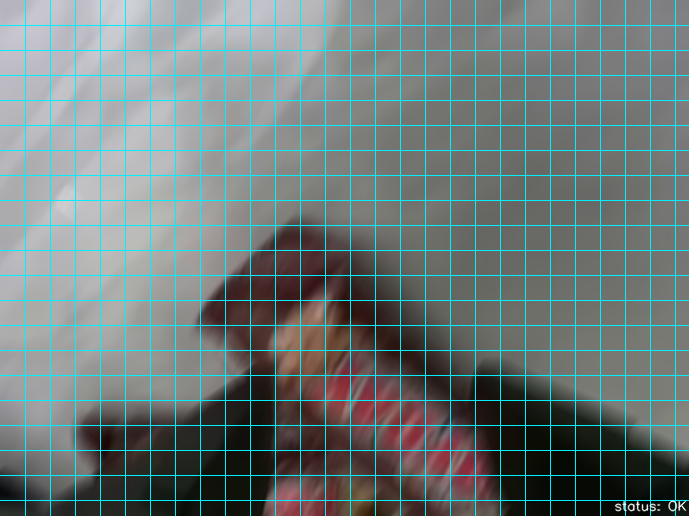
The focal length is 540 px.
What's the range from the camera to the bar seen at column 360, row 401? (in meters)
0.115 metres
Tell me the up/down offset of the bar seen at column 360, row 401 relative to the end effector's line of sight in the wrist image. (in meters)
down: 0.003 metres
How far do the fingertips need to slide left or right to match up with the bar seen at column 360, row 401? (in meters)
left: 0.002 metres
